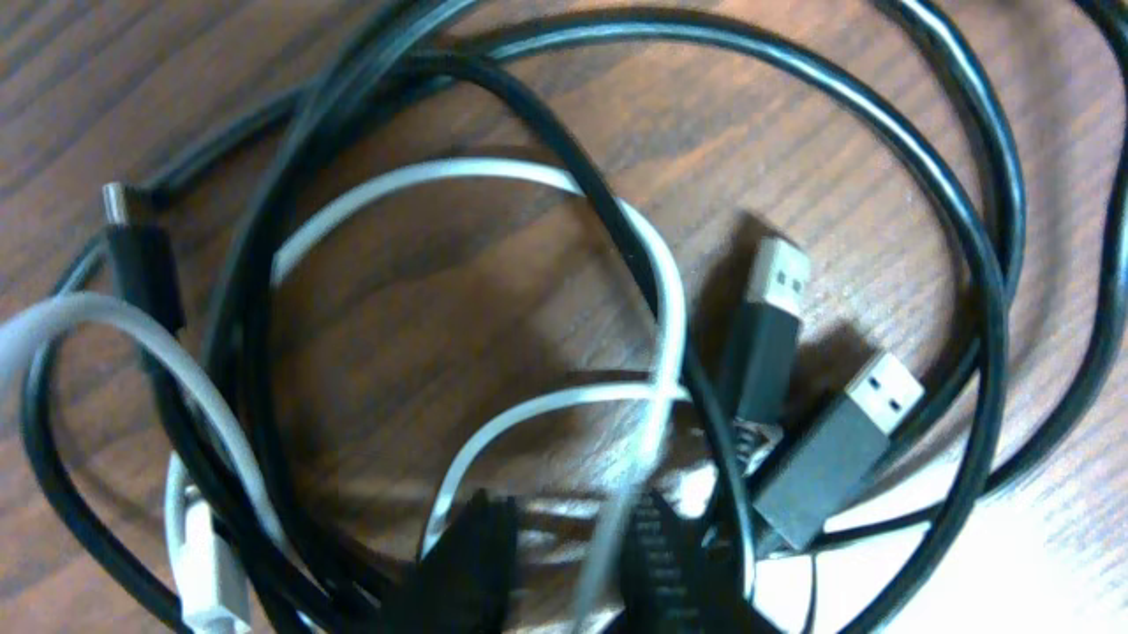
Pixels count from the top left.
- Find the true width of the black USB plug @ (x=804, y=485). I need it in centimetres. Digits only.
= 1.4
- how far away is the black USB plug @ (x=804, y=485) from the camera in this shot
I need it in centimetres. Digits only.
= 10.7
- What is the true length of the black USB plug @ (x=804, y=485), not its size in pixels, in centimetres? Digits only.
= 4.1
